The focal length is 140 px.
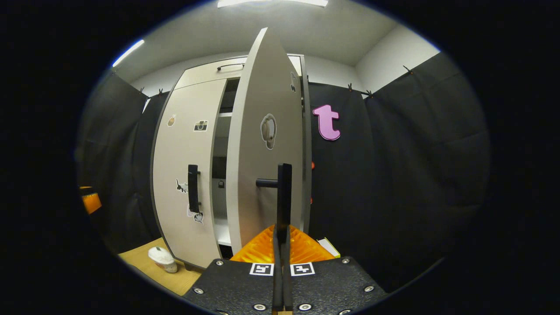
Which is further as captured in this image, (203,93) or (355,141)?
(355,141)

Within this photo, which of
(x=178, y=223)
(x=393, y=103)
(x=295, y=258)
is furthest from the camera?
(x=393, y=103)

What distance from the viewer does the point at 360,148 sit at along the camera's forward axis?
800 millimetres

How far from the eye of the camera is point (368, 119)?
81.5 centimetres

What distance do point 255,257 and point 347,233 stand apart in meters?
0.909

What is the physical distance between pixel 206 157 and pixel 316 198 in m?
0.648

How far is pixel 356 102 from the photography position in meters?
0.845

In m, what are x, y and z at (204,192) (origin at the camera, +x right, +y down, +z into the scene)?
(-0.170, 0.079, 0.271)

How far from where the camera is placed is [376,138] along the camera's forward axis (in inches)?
31.87

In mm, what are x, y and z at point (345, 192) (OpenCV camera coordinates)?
(392, 215, 764)

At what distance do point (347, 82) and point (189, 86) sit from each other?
1.621 metres

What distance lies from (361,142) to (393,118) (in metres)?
0.351

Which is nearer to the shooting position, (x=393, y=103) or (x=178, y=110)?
(x=178, y=110)

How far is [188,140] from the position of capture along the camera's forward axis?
27.3cm

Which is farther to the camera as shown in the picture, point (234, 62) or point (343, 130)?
point (343, 130)

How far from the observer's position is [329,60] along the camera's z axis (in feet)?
4.284

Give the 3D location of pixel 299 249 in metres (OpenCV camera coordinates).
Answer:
(0.014, 0.074, 0.083)

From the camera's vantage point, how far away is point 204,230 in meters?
0.276

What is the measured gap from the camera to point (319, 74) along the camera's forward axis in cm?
121.4

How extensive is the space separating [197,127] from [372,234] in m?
1.126

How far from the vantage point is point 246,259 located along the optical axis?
0.227 ft

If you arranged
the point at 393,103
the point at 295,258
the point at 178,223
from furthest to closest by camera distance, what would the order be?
the point at 393,103 → the point at 178,223 → the point at 295,258

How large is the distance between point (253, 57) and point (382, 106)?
1.078m
